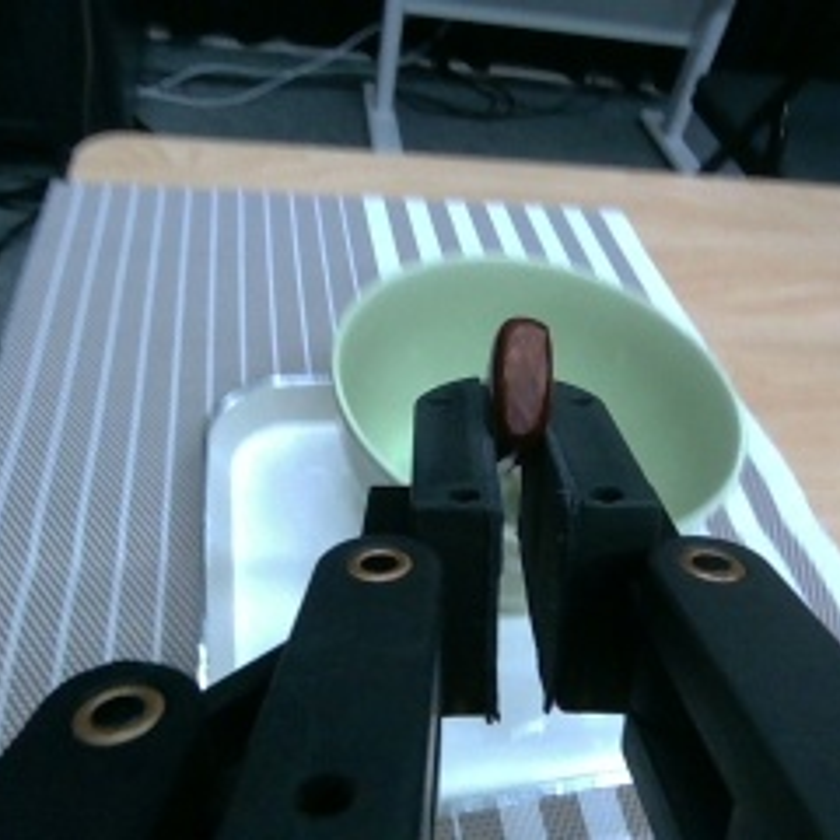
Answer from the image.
What's your best estimate of how long the brown spoon at (523, 372) is?
Answer: ~0.015 meters
Compute the depth of the green bowl at (635, 376) in camera coordinates.
Answer: ~0.260 meters
